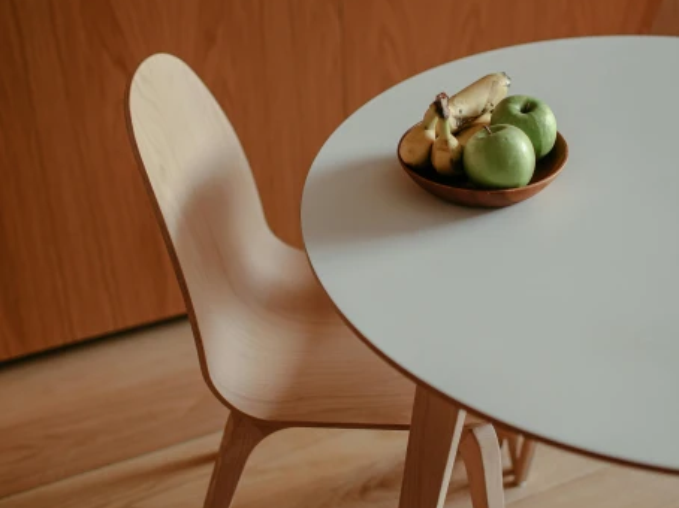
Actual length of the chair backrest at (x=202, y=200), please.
roughly 0.41 m
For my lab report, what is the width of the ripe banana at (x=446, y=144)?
roughly 0.03 m
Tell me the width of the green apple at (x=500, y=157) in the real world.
roughly 0.08 m
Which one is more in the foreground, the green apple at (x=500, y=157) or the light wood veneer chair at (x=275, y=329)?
the green apple
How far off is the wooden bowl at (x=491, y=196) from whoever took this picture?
roughly 1.50 m
